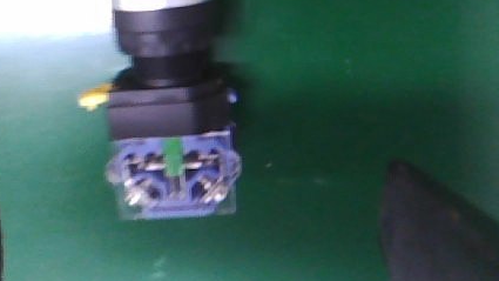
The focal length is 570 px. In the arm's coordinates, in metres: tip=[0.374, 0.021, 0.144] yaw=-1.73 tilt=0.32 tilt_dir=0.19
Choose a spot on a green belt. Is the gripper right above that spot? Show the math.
Green belt: pixel (376, 22)
Where the gripper would land: (215, 149)
Gap right in the image ~ 0.051 m
Gap up in the image ~ 0.037 m
Image right, in the arm's axes = (cos(yaw), sin(yaw)) = (cos(-1.73), sin(-1.73)) = (-0.159, -0.987)
Image up, in the arm's axes = (-sin(yaw), cos(yaw)) = (0.987, -0.159)
Move = gap right * image right + gap up * image up = 0.051 * (-0.159, -0.987) + 0.037 * (0.987, -0.159) = (0.028, -0.056) m
New position = tip + move = (0.374, 0.021) + (0.028, -0.056) = (0.402, -0.035) m
Length of the move = sqrt(0.028**2 + (-0.056)**2) = 0.063 m
Lined up (within 0.02 m)? 0.063 >= 0.02, so no
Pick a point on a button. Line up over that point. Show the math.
Button: pixel (166, 93)
Where the gripper would land: (215, 149)
Gap right in the image ~ -0.013 m
Gap up in the image ~ 0.018 m
Image right, in the arm's axes = (cos(yaw), sin(yaw)) = (cos(-1.73), sin(-1.73)) = (-0.159, -0.987)
Image up, in the arm's axes = (-sin(yaw), cos(yaw)) = (0.987, -0.159)
Move = gap right * image right + gap up * image up = -0.013 * (-0.159, -0.987) + 0.018 * (0.987, -0.159) = (0.020, 0.010) m
New position = tip + move = (0.374, 0.021) + (0.020, 0.010) = (0.394, 0.031) m
Length of the move = sqrt(0.020**2 + 0.010**2) = 0.022 m
Lined up to begin with (within 0.02 m)? 0.022 >= 0.02, so no
